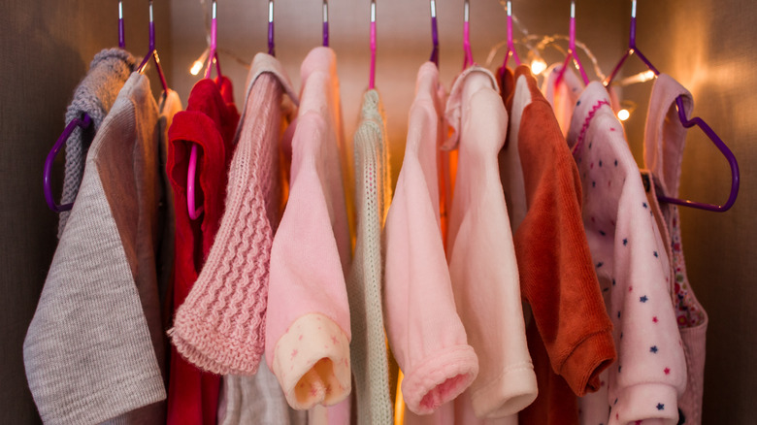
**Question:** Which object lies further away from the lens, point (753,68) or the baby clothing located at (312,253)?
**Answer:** point (753,68)

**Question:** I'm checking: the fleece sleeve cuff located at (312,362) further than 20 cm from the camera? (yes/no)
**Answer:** yes

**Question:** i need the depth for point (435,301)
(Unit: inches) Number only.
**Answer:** 15.9

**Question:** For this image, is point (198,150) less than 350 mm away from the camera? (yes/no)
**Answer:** no

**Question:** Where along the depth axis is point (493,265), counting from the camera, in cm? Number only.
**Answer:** 44.0

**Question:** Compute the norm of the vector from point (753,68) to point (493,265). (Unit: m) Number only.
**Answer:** 0.336

